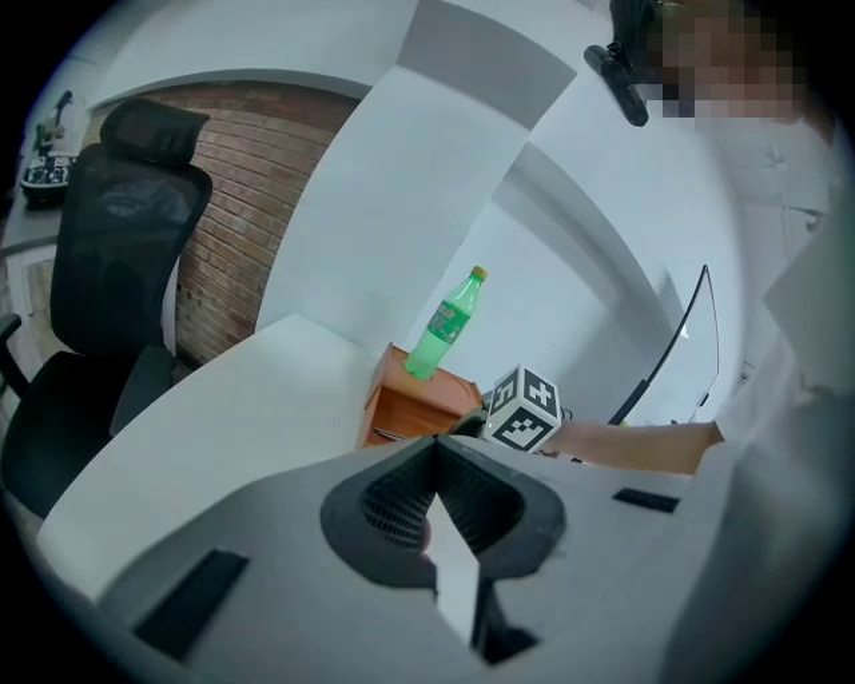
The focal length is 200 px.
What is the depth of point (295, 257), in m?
0.433
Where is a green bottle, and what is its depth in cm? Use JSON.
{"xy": [456, 310], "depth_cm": 34.5}
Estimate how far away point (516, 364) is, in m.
0.789
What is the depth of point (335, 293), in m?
0.472
